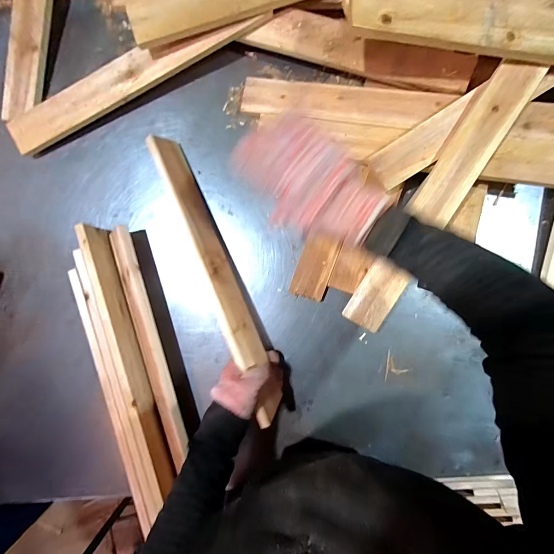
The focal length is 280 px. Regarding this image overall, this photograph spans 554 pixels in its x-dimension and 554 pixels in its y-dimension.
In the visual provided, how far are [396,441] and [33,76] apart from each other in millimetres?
908

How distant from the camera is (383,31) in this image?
0.364 metres

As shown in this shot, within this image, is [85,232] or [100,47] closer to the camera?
[85,232]

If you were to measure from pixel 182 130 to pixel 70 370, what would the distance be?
20.17 inches

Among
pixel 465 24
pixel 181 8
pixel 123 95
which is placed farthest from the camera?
pixel 123 95

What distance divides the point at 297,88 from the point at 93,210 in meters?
0.428

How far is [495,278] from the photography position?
0.252m

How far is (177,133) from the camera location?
1.662 ft

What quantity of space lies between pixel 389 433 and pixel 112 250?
0.586 metres

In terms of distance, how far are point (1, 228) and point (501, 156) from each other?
0.873m

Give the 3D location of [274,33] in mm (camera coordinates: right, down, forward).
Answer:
(-4, -396, 459)

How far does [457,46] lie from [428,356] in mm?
453

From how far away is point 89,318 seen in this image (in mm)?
463

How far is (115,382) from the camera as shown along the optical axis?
458 mm

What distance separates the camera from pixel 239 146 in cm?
50.1

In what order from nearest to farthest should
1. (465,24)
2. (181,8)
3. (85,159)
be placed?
1. (465,24)
2. (181,8)
3. (85,159)

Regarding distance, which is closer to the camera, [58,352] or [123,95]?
[123,95]

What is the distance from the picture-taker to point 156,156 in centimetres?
44.7

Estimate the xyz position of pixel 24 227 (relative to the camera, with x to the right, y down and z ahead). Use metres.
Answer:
(-0.478, -0.093, 0.533)

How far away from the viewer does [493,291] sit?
0.253 metres

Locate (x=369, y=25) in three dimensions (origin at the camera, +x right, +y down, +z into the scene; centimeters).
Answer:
(11.8, -32.1, 35.9)

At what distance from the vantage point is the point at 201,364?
1.669 ft

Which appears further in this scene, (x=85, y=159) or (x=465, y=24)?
(x=85, y=159)
